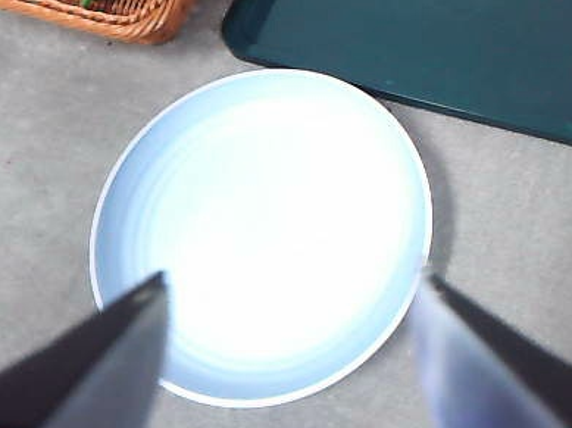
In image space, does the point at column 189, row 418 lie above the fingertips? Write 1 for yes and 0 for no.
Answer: 0.
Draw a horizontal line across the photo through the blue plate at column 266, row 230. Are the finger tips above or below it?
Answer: In the photo, the finger tips are below the blue plate at column 266, row 230.
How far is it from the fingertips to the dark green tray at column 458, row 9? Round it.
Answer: It's 34 centimetres.
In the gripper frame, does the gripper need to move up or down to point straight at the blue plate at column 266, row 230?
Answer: Move the gripper down.
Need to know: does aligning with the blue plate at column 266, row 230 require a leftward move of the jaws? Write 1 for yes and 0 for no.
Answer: 1
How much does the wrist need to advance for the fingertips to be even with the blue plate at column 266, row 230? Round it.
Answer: Still 24 centimetres.
